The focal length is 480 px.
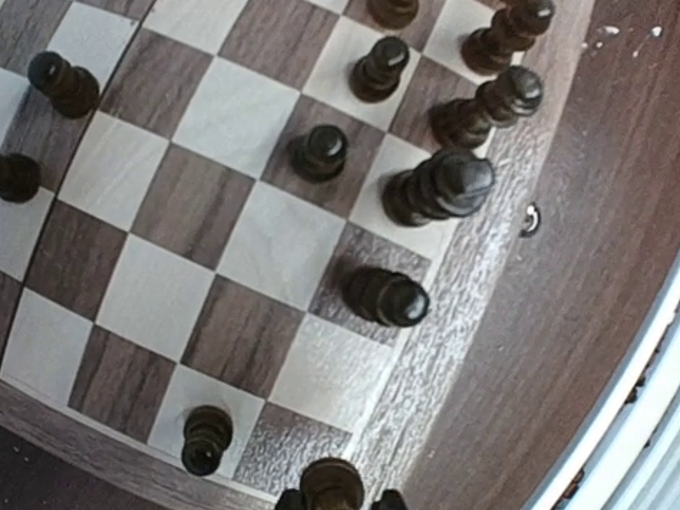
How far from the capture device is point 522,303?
0.598 feet

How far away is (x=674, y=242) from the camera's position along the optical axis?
7.61 inches

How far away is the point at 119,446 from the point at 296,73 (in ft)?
0.43

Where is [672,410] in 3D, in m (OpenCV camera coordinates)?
(0.167, 0.077, 0.195)

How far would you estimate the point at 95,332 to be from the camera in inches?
5.38

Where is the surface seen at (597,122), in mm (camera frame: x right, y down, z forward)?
(113, -58, 186)

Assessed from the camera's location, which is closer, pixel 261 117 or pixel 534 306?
pixel 261 117

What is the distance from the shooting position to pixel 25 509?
15.7 centimetres

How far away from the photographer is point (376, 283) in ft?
0.41

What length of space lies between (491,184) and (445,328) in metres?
0.07

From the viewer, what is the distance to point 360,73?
13.7cm

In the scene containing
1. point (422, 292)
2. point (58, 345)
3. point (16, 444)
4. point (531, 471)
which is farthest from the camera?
point (531, 471)

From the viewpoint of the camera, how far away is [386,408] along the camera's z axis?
0.494 feet

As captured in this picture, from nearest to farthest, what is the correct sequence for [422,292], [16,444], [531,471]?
[422,292], [16,444], [531,471]

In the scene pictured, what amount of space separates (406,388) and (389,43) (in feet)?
0.34

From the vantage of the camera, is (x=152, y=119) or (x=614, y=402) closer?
(x=152, y=119)

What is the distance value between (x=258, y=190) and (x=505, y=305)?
0.10 metres

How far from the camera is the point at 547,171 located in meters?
0.18

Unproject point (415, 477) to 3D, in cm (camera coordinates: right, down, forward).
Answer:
(3.0, 8.9, 17.8)

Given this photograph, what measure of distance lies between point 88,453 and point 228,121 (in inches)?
4.62

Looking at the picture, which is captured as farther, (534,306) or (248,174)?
(534,306)

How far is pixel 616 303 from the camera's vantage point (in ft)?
0.62

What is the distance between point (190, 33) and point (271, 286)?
8.5 centimetres
